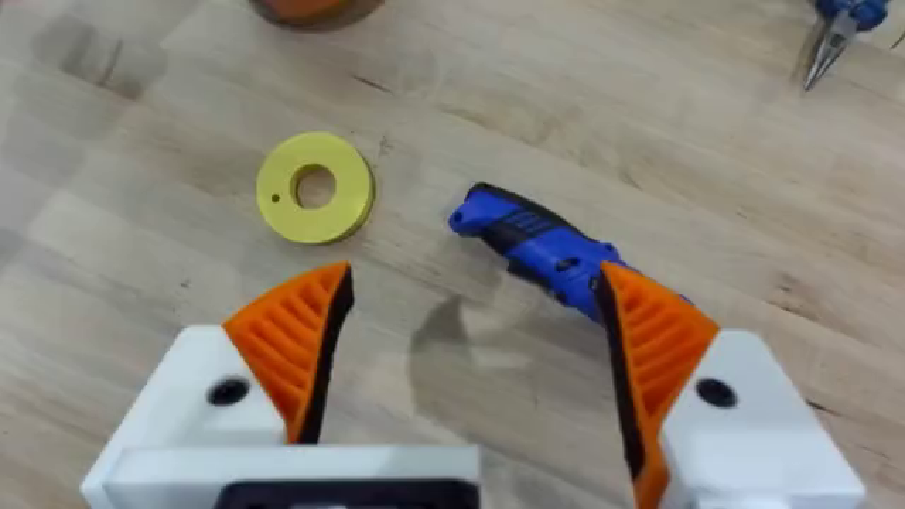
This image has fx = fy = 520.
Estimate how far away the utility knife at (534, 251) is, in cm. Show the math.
True size ≈ 5.2 cm
Edges: (521, 276), (555, 214)
Apparent size = √((555 - 521)² + (276 - 214)²) = 71 px
Distance = focal length × true size / apparent size = 520 × 5.2 / 71 = 38.1 cm
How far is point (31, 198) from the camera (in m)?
0.426
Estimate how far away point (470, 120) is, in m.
0.423
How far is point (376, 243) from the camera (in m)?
0.410
